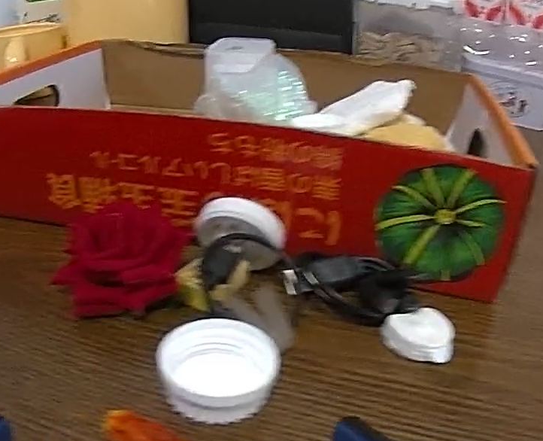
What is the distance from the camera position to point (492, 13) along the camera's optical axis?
631 millimetres

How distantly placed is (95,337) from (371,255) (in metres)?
0.133

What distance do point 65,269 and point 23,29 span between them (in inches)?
19.28

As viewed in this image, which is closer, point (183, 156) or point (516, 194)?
point (516, 194)

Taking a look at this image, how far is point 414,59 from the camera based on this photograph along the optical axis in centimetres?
60.3

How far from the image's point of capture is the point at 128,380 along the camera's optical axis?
0.651 ft

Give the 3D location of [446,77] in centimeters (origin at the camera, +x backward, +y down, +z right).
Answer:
(-43.6, -11.9, 14.6)

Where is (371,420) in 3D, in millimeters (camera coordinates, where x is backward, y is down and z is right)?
(-190, 70, 37)

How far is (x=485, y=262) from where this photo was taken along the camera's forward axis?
0.253 m

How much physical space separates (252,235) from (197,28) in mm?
511

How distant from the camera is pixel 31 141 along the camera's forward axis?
0.277 metres

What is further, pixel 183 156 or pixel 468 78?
pixel 468 78

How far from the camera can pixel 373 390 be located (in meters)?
0.205

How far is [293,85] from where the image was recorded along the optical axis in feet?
1.029

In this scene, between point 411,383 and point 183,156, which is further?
point 183,156

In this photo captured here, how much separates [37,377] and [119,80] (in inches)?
14.23

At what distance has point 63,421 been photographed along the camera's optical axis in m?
0.176

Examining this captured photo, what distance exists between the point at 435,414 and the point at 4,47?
1.784ft

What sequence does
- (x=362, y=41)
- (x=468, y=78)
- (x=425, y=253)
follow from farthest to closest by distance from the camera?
(x=362, y=41) > (x=468, y=78) > (x=425, y=253)

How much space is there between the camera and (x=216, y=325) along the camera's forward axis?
0.207 meters

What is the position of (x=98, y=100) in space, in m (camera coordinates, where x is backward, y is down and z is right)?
(-0.493, -0.114, -0.155)

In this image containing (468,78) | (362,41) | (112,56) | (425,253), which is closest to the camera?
(425,253)

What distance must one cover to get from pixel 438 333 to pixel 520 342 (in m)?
0.050
